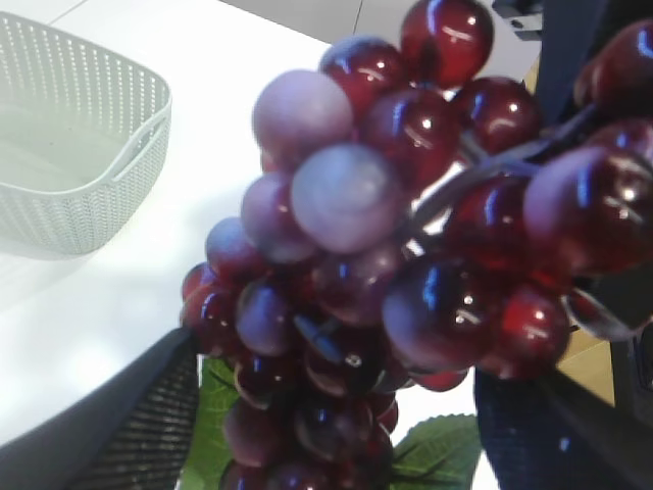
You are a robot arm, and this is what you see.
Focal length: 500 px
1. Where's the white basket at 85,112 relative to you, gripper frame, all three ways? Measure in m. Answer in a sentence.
The fingertips need to go 0.224 m to the left, 0.006 m up and 0.364 m forward.
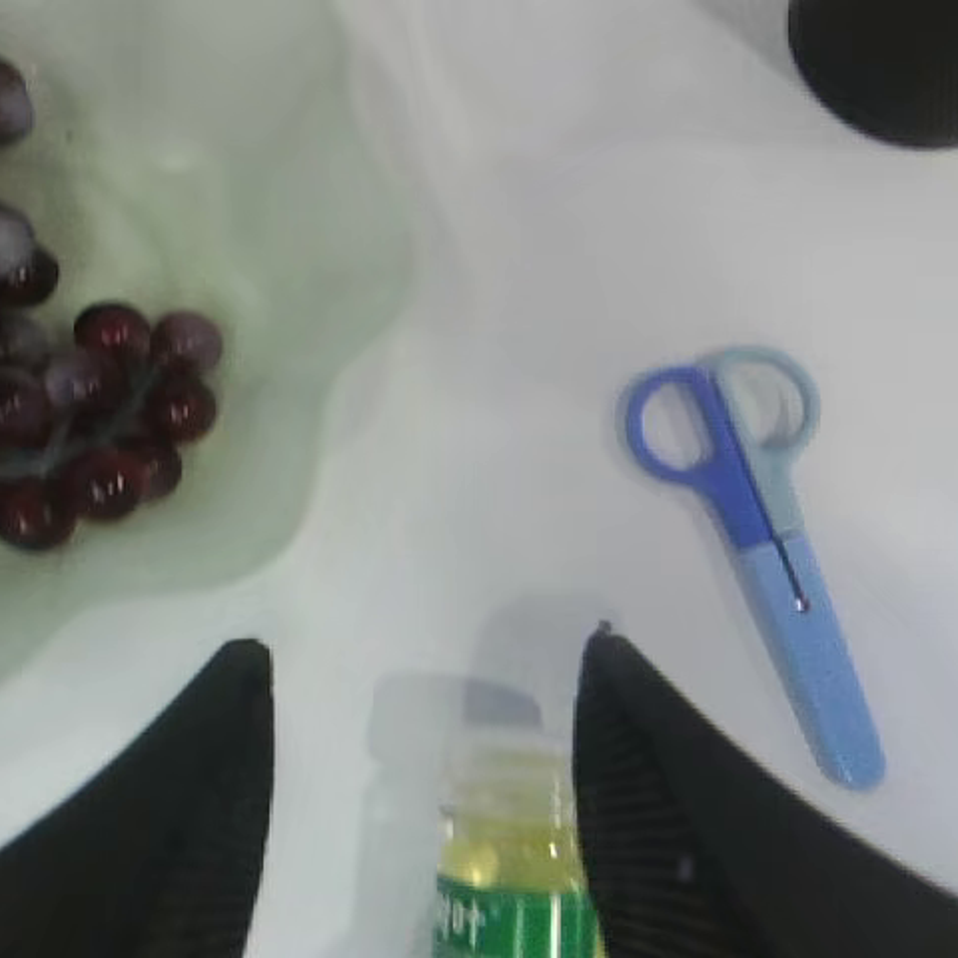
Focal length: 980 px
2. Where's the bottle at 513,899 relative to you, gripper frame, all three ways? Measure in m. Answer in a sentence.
The fingertips need to go 0.019 m to the right, 0.084 m down and 0.053 m forward.
